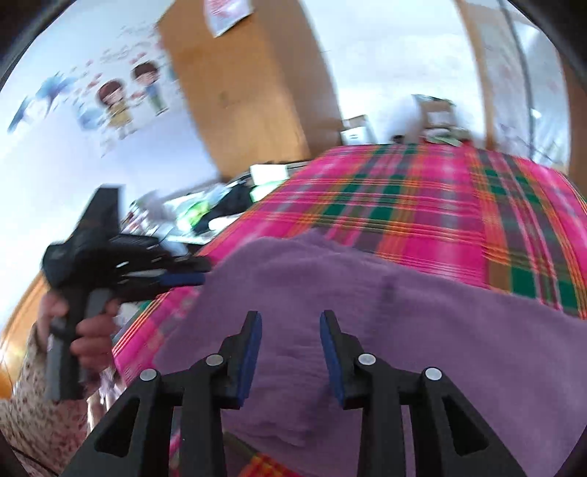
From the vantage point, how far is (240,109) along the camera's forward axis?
1030 mm

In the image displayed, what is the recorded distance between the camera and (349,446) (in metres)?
0.094

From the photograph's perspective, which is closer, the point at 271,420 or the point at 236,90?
the point at 271,420

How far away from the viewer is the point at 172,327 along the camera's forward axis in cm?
23.5

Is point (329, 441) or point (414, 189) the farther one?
point (414, 189)

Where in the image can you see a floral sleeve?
[33,415]

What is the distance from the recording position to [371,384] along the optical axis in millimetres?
63

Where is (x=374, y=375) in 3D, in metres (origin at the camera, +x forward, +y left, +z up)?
(0.066, -0.029, -0.041)

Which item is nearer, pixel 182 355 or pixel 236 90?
pixel 182 355

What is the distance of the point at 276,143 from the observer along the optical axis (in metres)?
1.089

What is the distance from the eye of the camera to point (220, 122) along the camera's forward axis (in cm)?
117.5

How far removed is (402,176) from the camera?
342mm

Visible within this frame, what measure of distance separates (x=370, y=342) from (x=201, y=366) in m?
0.119

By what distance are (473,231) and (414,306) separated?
14.0cm

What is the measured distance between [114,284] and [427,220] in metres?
0.369

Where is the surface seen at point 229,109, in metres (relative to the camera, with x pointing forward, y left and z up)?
(1.062, 0.354, 0.855)

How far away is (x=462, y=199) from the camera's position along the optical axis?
24.3cm

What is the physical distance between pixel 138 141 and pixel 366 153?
138.3 cm
